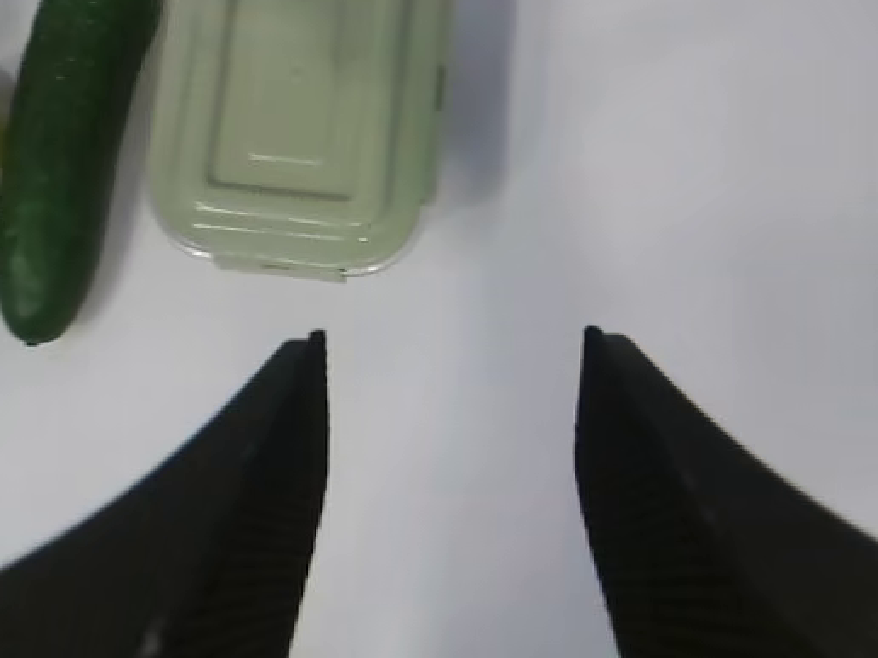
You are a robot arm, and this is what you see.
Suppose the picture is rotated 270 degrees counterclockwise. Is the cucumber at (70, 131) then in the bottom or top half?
top

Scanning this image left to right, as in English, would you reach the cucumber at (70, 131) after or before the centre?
before

